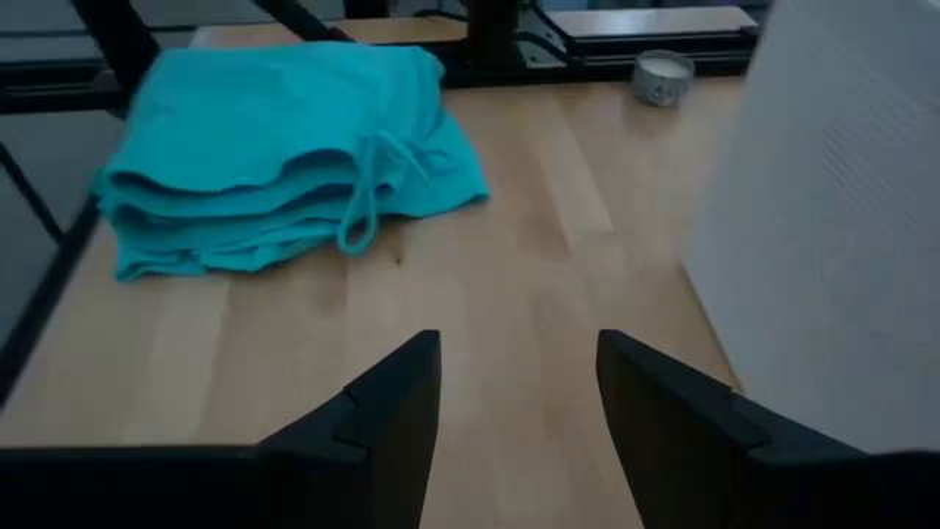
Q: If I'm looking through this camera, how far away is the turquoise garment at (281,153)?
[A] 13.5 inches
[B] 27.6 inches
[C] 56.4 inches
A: [A]
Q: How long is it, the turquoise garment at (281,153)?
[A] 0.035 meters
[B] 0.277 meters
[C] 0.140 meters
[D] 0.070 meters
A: [B]
